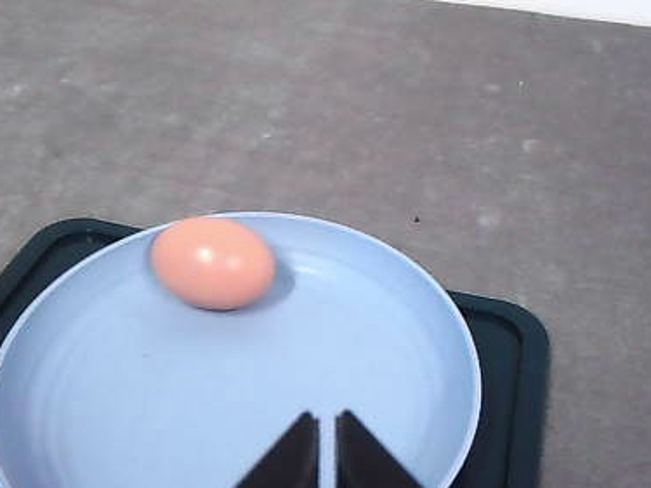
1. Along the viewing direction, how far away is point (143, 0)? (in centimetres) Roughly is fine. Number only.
65
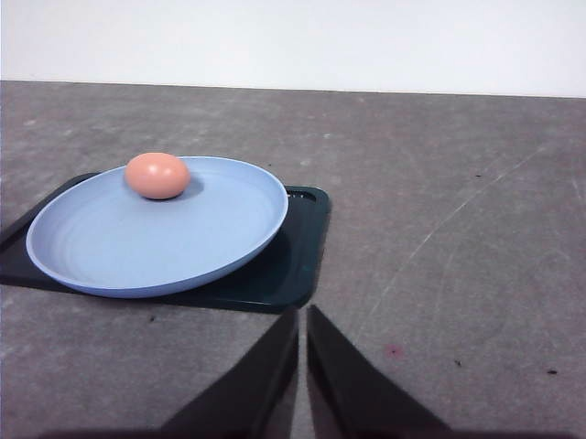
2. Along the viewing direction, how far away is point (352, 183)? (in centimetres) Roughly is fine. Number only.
43
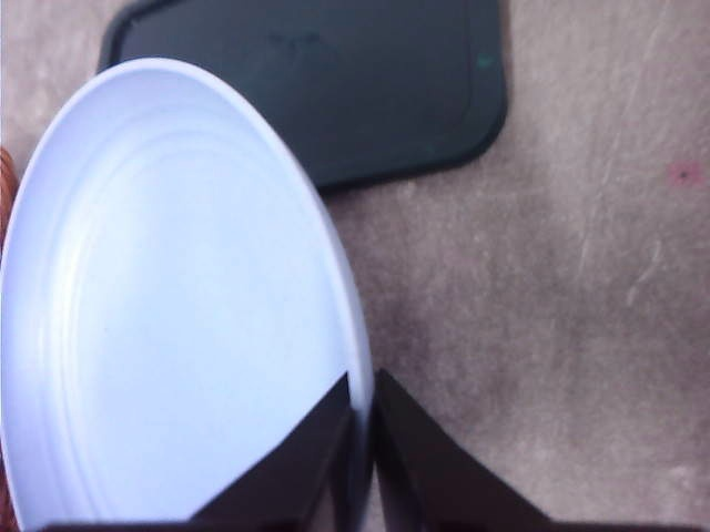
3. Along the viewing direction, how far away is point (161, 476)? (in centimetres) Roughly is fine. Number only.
18
